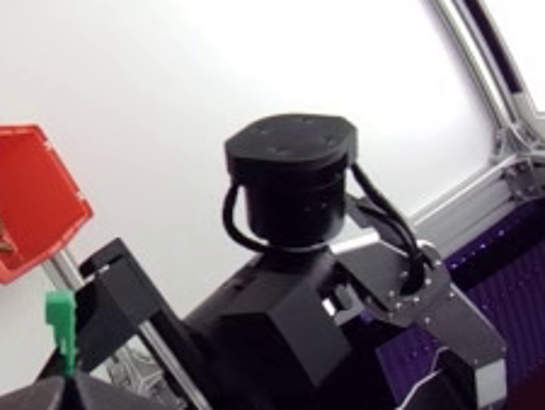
Question: Give the depth of the red box relative to the camera.
Answer: It's about 65.0 cm away.

Question: Which is further into the scene, pixel (27,52) or pixel (509,263)?
Answer: The farther one is pixel (509,263).

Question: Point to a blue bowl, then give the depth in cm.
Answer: This image doesn't seem to have a blue bowl in it.

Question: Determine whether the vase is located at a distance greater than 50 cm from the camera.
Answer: I can't see the vase here.

